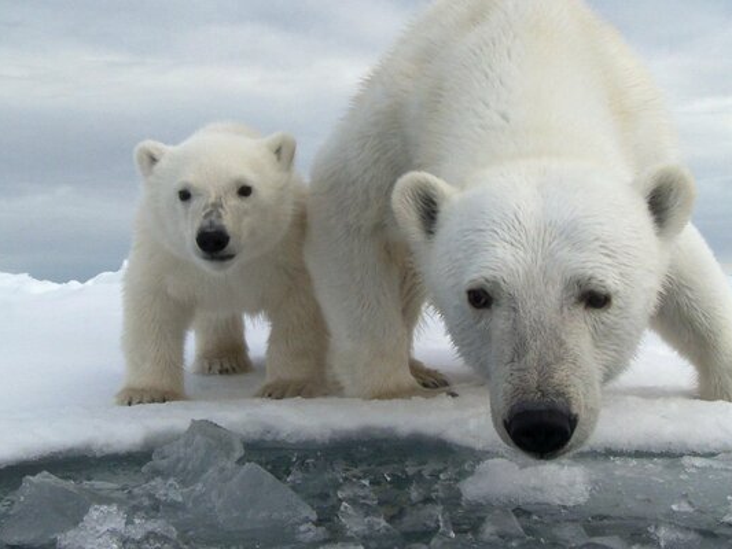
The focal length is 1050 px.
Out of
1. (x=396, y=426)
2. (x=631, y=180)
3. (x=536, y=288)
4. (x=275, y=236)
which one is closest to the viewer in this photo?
(x=536, y=288)

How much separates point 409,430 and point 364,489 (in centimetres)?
76

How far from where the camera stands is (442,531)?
2.86 meters

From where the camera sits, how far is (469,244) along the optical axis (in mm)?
3084

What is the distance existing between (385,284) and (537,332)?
1.73 m

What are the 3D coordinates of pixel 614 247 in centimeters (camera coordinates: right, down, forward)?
(71, -8, 301)

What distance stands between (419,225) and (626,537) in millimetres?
1165

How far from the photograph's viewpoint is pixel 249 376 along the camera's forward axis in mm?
6011

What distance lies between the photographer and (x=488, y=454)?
12.6 ft

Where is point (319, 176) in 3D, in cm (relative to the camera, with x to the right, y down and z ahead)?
(-21, -43, 466)

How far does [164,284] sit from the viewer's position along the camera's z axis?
5.15 meters

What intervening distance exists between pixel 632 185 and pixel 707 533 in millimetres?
1065

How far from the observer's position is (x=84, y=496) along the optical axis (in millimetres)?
3126

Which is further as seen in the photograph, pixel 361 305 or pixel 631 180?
pixel 361 305

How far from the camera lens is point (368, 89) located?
14.9 feet

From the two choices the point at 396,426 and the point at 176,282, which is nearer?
the point at 396,426

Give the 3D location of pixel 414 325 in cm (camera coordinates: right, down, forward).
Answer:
(25, 27, 546)

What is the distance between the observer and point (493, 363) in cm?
296

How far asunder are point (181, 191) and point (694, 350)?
7.90 ft

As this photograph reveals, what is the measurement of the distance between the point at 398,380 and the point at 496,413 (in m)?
1.75

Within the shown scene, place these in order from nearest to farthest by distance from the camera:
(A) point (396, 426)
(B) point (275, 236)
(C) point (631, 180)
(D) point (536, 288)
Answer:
(D) point (536, 288)
(C) point (631, 180)
(A) point (396, 426)
(B) point (275, 236)

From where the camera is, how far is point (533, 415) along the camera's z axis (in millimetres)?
2744
